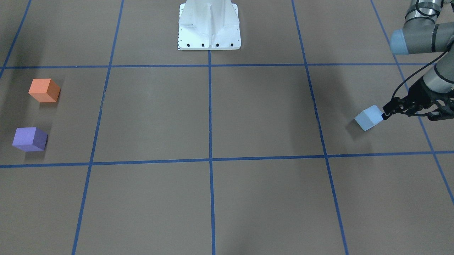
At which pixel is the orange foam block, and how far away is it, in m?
(44, 90), 0.844 m
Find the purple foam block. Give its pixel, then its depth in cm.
(28, 139), 77.2 cm
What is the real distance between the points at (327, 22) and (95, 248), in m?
1.258
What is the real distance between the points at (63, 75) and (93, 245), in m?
0.641
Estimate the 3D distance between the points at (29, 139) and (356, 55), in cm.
127.3
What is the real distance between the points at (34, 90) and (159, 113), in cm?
42.6
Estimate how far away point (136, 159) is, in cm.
82.0
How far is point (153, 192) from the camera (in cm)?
78.2
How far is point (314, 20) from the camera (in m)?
1.131
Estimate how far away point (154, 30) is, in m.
1.060
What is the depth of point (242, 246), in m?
0.728
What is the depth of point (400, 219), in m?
0.782
